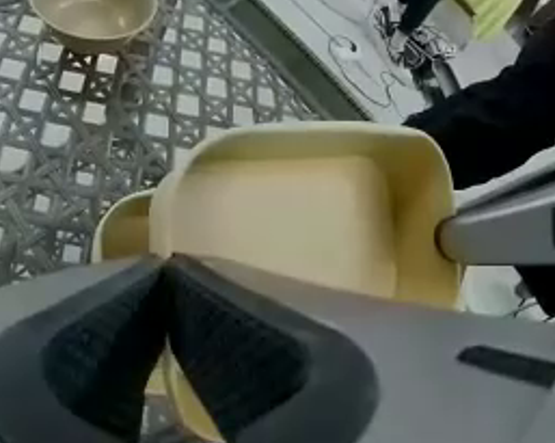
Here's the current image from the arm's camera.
**Who is nearer to the camera, the surface at x=160, y=111 or the surface at x=87, y=89?**
The nearer to the camera, of the surface at x=160, y=111 and the surface at x=87, y=89, is the surface at x=87, y=89.

**Could you estimate how far the surface at x=353, y=266 is from the camera?**
The distance from the camera to the surface at x=353, y=266 comes out to 20.1 centimetres.

**Say the depth of the surface at x=245, y=89.**
From the viewpoint of this photo, the surface at x=245, y=89 is 33.8 centimetres away.

**How much depth separates the surface at x=100, y=22 from the surface at x=325, y=50?**
Taking the surface at x=100, y=22 as the reference, the surface at x=325, y=50 is farther away by 130.0 centimetres.

**The surface at x=426, y=42 — depth?**
The surface at x=426, y=42 is at a depth of 172.8 centimetres.

